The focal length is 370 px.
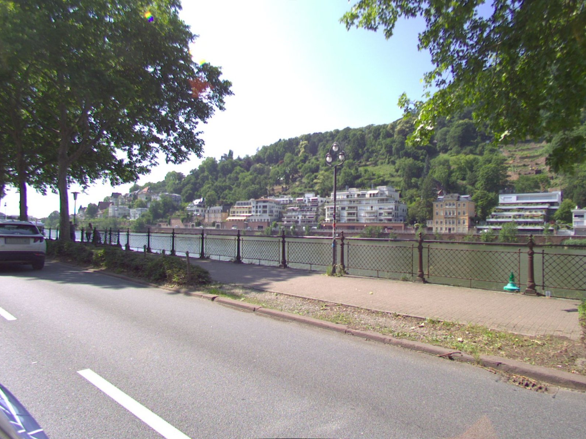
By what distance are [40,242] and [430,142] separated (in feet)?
38.5

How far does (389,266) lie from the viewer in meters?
10.2

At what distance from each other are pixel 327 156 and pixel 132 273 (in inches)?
279

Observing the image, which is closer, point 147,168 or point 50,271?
point 50,271

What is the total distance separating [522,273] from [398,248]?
2.94 meters

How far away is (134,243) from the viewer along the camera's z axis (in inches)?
815

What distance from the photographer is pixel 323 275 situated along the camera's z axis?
11070 millimetres

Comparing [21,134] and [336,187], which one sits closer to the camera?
[336,187]

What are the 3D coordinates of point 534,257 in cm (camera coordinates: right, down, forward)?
(522, 80, 786)

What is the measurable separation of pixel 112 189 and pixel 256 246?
27.7m

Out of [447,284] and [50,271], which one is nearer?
[447,284]

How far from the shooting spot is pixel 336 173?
1099cm

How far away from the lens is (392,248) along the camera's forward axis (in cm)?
1018

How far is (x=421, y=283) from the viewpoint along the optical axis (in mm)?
9361

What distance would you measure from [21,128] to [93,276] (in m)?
25.1

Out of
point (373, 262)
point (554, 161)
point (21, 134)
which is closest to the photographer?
point (554, 161)

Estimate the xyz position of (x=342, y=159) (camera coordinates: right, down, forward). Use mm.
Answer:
(1456, -1732, 10775)

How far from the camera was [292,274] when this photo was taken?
37.7ft

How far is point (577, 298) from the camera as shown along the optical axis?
7.50 meters

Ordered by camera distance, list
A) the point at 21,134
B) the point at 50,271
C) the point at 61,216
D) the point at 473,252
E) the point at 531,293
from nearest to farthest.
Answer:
the point at 531,293 < the point at 473,252 < the point at 50,271 < the point at 61,216 < the point at 21,134

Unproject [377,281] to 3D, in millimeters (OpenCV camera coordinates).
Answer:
(2310, 1650, 10017)

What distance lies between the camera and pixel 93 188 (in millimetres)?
44249

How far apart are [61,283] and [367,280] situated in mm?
8263
